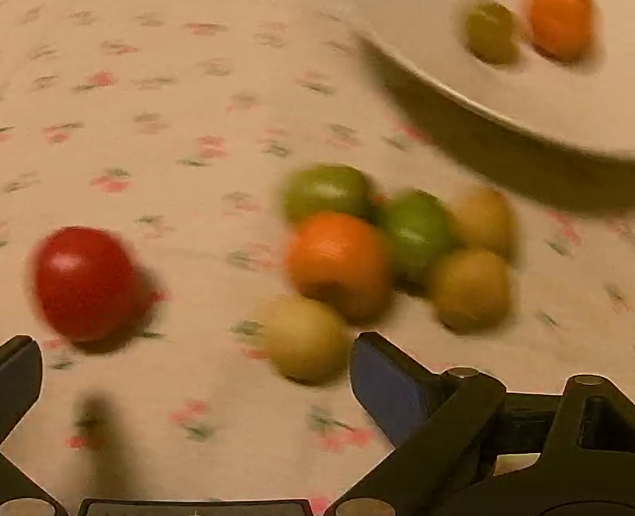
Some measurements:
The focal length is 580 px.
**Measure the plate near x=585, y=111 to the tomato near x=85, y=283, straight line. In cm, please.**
23 centimeters

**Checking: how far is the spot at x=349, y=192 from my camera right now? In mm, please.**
199 millimeters

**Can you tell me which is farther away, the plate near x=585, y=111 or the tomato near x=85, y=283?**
the plate

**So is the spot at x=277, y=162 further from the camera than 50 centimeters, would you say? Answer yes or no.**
no

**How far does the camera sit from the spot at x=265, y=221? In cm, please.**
22 centimeters

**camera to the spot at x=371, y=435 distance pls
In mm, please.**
173 millimeters

